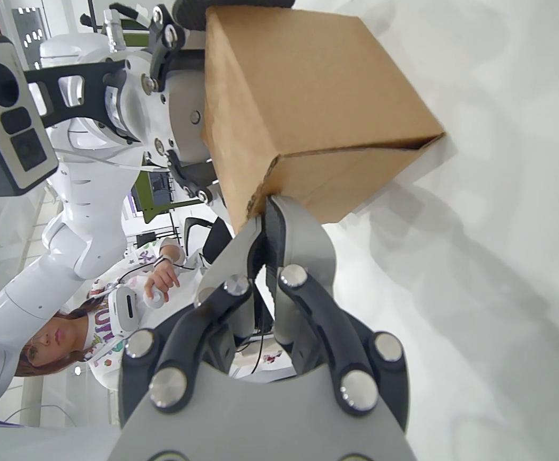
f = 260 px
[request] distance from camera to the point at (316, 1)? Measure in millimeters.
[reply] Approximately 147mm.
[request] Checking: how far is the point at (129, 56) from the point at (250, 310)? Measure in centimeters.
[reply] Roughly 16.8cm.
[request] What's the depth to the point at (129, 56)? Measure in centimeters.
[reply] 14.2cm or so.
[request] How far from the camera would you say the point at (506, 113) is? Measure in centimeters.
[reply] Estimated at 8.4cm.
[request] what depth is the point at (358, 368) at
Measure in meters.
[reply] 0.064m or so.
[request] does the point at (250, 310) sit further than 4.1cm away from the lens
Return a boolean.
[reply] True
